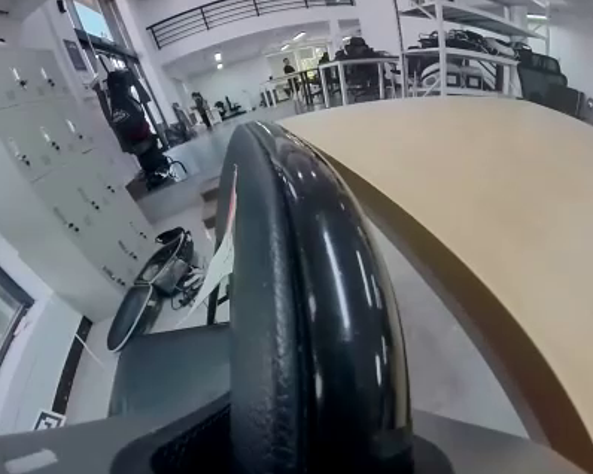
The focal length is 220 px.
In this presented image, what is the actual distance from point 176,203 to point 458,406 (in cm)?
264.1

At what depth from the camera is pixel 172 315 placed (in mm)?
1117

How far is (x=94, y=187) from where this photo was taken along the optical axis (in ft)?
4.027

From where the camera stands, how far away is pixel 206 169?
7.377 feet

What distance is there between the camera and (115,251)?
4.142ft

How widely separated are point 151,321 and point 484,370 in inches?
62.09

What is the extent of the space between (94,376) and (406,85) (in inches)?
141.71

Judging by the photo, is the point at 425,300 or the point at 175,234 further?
the point at 175,234

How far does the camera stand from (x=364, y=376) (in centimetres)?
6.0

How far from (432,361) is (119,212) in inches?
81.81

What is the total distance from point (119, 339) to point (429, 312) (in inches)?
62.14

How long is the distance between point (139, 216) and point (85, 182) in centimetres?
60.4

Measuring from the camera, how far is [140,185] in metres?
2.398

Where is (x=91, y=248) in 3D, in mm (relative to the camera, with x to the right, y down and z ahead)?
(-1194, 13, 1043)

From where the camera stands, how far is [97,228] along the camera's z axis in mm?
1149

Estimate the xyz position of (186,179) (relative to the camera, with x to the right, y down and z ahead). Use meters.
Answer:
(-1.099, -0.614, 2.174)

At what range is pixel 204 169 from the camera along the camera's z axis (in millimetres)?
2276

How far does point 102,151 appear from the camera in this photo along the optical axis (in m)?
1.414

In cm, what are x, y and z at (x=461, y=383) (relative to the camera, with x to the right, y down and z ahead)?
(55.4, 45.1, 55.0)
